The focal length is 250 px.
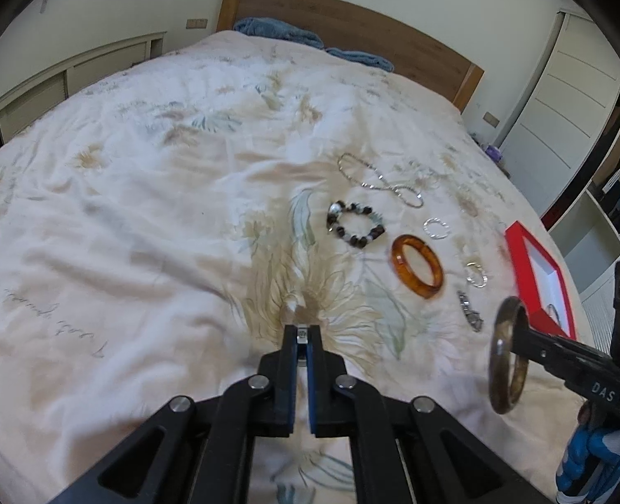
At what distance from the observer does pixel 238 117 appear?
0.335 m

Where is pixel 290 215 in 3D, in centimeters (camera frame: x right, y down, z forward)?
(-1.9, -3.4, 23.6)

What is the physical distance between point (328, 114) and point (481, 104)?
1.911 meters

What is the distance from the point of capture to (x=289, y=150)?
1.028ft

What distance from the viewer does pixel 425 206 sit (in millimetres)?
354

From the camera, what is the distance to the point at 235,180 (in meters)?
0.240

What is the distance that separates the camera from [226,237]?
0.184 m

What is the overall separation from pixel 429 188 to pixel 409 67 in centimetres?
156.0

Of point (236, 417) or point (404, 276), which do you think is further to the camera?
point (404, 276)

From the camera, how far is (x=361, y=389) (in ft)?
0.240

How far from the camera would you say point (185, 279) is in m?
0.152

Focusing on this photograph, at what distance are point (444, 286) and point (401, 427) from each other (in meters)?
0.237

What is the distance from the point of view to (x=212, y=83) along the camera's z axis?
19.07 inches

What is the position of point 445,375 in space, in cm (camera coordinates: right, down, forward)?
(12.5, 11.0, 18.7)

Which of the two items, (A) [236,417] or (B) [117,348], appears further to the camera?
(B) [117,348]

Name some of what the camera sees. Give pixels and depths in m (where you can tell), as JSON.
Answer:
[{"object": "red box", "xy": [528, 252]}, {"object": "silver chain", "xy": [377, 179]}, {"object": "dark brown bangle", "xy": [508, 354]}, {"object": "floral bedspread", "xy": [141, 194], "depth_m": 0.194}, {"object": "beaded bracelet", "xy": [355, 229]}, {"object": "amber bangle", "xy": [417, 266]}]

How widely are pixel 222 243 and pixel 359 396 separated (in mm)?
145

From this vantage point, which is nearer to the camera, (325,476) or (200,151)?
(325,476)
